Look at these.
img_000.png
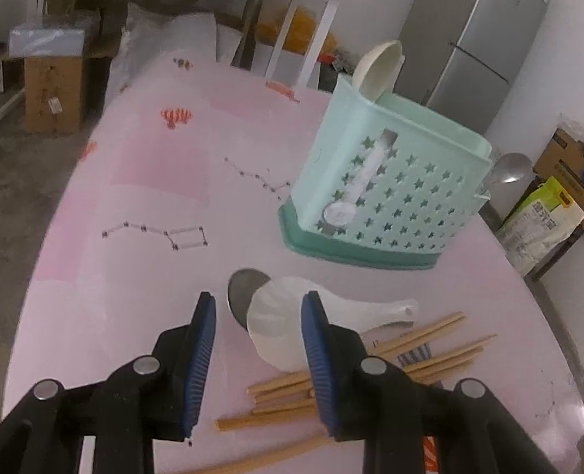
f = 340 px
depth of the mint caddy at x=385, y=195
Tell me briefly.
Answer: About 24.5 cm from the camera.
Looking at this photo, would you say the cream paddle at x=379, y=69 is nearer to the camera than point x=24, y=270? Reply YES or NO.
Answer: YES
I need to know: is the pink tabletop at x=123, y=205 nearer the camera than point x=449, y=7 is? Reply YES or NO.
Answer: YES
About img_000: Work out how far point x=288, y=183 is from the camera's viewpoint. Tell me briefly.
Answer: 35.2 cm from the camera.
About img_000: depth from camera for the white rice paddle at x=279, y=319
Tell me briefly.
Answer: Maybe 22.2 cm.
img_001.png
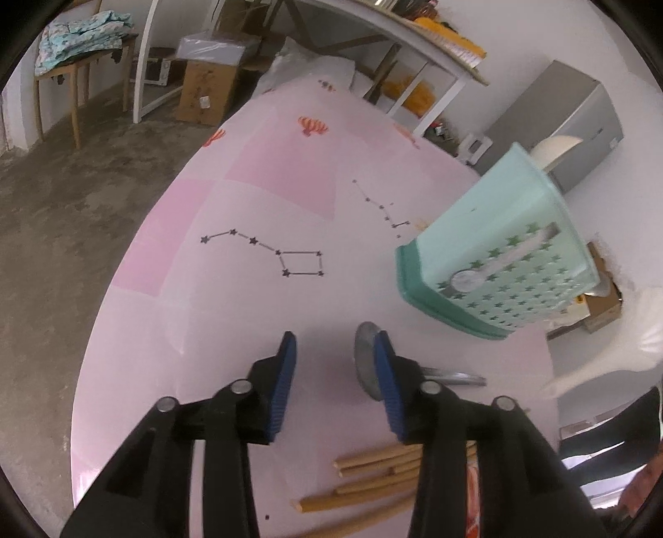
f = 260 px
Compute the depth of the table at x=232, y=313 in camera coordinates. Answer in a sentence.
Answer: Its depth is about 12.3 cm.
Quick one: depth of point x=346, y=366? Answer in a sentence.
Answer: The camera is 14.1 cm from point x=346, y=366.
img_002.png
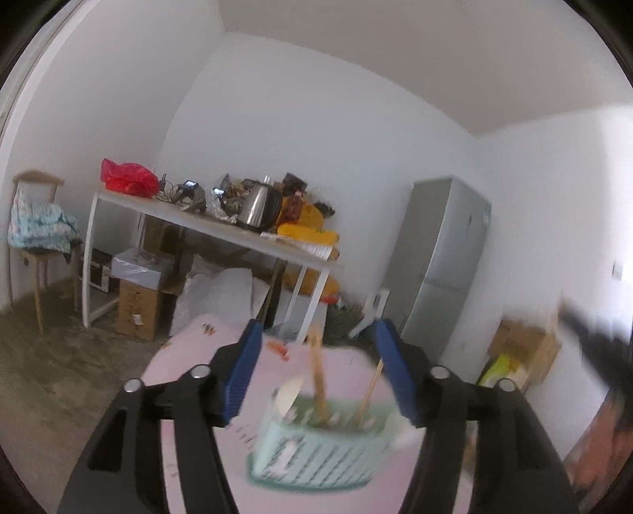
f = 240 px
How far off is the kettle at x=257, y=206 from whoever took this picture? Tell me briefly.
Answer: Somewhere near 96.5 cm.
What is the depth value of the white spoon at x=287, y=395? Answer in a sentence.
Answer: The depth is 19.8 cm.
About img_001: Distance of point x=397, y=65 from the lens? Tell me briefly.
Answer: Maybe 128.8 cm.
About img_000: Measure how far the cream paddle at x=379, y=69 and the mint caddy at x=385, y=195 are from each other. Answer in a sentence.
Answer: They're about 9.2 cm apart.
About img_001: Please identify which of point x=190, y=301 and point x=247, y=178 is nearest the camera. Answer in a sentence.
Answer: Point x=190, y=301 is nearer the lens.
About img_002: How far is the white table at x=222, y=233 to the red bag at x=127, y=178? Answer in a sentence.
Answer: My estimate is 51.0 cm.
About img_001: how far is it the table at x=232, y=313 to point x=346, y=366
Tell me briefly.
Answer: 7.1 cm
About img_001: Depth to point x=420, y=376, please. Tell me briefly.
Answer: Roughly 8.4 cm.
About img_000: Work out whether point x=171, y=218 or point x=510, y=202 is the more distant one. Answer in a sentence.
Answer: I'd go with point x=510, y=202.
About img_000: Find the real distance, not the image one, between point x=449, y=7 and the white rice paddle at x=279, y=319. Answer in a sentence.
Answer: It comes to 198.1 cm.
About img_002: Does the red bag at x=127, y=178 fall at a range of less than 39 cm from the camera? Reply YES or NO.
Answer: NO
